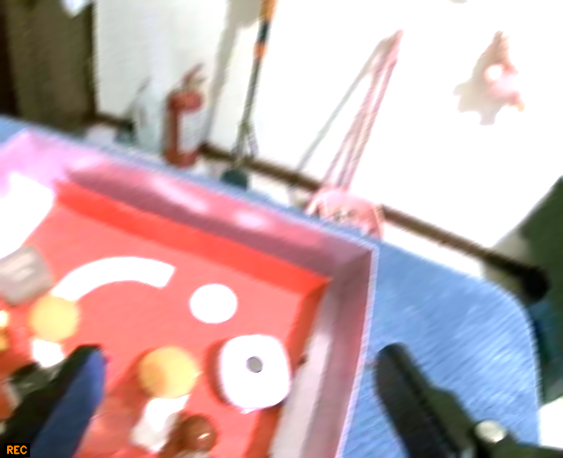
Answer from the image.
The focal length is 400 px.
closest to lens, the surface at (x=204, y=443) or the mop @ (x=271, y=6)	The surface at (x=204, y=443)
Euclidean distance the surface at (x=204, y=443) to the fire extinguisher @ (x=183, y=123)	1.292 meters
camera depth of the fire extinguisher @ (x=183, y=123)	1.358 meters
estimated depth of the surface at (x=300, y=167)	1.496 meters
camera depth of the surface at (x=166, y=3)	1.172 meters
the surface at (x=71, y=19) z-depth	0.996 meters
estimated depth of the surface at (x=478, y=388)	0.303 meters
